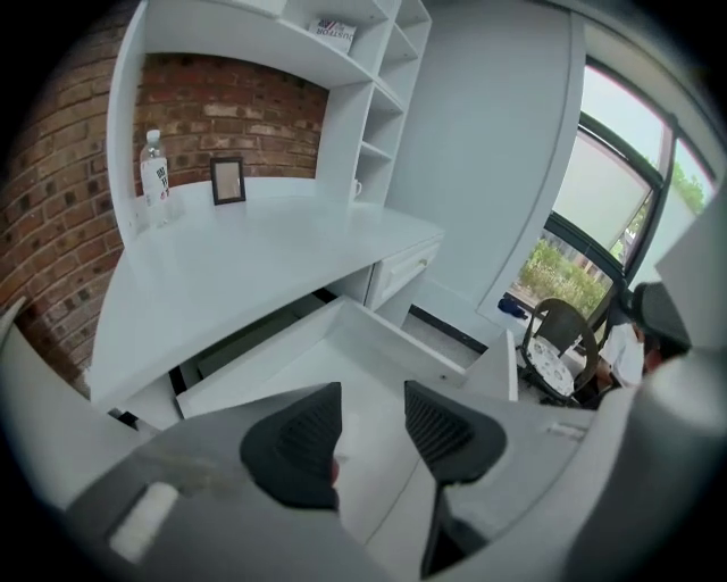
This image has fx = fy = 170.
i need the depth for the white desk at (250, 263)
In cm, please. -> 19.7 cm
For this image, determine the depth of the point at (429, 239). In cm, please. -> 54.5 cm
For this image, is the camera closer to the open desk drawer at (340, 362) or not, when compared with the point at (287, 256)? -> no
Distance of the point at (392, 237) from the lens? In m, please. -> 0.417 m
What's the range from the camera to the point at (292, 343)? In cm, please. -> 27.8 cm
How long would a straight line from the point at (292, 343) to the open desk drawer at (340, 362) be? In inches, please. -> 4.0 in
